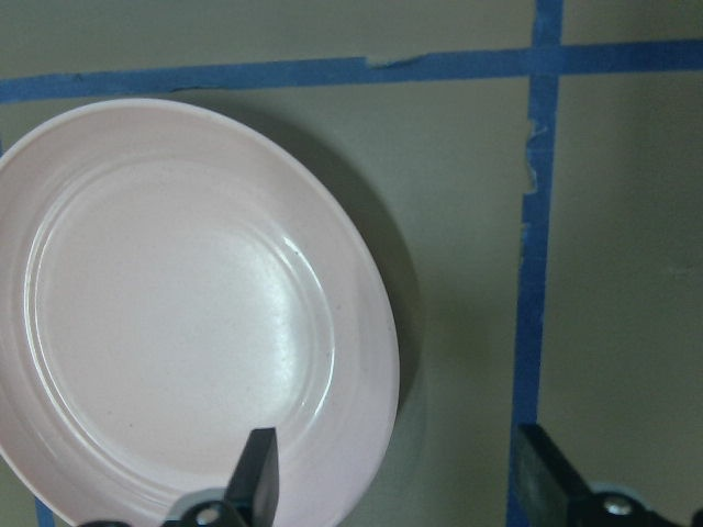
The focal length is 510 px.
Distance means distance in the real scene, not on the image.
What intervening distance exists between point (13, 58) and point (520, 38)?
0.215m

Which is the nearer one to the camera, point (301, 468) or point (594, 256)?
point (594, 256)

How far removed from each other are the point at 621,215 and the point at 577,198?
0.054 feet

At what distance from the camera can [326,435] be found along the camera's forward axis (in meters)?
0.218

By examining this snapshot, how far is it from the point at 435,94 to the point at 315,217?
0.064 metres

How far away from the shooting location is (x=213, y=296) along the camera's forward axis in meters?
0.222

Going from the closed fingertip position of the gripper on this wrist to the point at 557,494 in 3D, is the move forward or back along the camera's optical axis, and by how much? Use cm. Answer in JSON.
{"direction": "back", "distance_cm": 4.1}

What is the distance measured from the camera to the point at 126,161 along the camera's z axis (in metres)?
0.211

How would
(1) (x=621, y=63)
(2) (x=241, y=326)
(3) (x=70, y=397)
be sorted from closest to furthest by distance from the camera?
(1) (x=621, y=63) → (2) (x=241, y=326) → (3) (x=70, y=397)

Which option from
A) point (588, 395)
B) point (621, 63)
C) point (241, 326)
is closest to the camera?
point (621, 63)

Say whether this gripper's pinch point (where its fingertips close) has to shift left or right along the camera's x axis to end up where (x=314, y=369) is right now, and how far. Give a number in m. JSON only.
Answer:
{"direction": "left", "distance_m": 0.030}

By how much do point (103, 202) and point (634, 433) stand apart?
0.781 feet

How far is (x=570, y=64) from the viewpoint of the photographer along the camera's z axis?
0.584 ft

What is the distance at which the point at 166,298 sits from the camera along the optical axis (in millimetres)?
227

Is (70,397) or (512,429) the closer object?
(512,429)

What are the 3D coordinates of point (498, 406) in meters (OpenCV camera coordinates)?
(0.059, 0.058, 0.208)

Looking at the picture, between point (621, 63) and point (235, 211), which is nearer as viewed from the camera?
point (621, 63)

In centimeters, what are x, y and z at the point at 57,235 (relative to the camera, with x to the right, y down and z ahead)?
(-13.3, -1.4, 22.9)

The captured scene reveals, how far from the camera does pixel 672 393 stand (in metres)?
0.192

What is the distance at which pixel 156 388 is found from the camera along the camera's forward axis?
0.237 metres

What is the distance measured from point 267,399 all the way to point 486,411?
94 mm

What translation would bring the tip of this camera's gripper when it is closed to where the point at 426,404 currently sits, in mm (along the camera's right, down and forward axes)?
(18, 1, 54)

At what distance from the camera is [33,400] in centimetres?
24.4

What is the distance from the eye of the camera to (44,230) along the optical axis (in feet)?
0.744

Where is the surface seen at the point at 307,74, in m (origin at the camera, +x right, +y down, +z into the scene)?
(-0.018, -0.075, 0.198)

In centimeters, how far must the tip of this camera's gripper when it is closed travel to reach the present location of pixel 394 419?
3.8

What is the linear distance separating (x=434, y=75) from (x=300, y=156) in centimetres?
6.0
